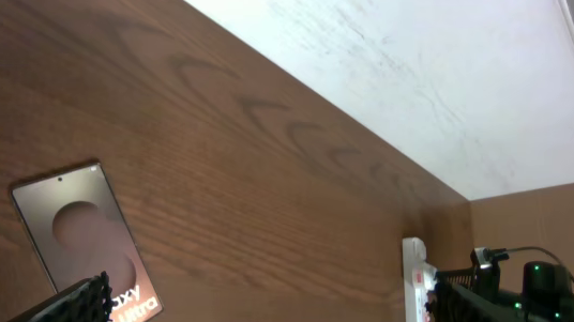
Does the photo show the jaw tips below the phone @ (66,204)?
Yes.
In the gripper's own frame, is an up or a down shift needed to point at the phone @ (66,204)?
It's down in the gripper's frame.
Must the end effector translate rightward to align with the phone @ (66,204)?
no
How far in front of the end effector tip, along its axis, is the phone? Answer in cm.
Close to 20.1 cm.
